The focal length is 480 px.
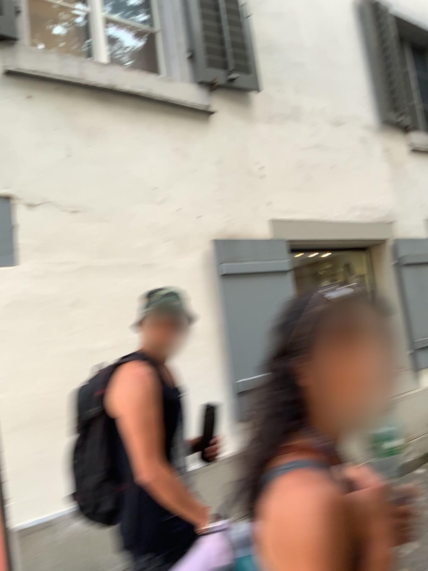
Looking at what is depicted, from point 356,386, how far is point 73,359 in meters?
2.08

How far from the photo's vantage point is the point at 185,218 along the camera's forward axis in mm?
3148

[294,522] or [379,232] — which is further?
[379,232]

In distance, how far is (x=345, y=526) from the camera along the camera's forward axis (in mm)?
697

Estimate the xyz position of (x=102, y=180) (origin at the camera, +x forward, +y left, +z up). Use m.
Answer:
(2.85, 0.67, 0.62)

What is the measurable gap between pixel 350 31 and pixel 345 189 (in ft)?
5.61

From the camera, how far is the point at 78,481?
1.65 m

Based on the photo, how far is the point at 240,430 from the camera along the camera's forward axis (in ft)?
2.77

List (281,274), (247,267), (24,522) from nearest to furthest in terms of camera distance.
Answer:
(24,522), (247,267), (281,274)

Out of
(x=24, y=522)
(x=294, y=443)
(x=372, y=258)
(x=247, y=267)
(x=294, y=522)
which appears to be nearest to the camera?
(x=294, y=522)

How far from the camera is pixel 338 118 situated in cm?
429

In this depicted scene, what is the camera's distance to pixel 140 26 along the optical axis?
3430 millimetres

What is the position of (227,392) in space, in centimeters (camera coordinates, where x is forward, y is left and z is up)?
(307, -8, -70)

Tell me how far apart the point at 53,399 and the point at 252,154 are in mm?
2225

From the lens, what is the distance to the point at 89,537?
2385 millimetres

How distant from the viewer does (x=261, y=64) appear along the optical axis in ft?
12.5

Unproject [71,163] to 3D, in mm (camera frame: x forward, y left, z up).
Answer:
(2754, 829, 698)

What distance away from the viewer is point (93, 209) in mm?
2799

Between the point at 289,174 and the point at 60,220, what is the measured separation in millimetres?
1908

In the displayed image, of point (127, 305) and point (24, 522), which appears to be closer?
point (24, 522)

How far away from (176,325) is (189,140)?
1.86 meters

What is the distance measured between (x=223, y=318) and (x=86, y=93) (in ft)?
5.33

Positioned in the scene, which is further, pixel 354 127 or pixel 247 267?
pixel 354 127
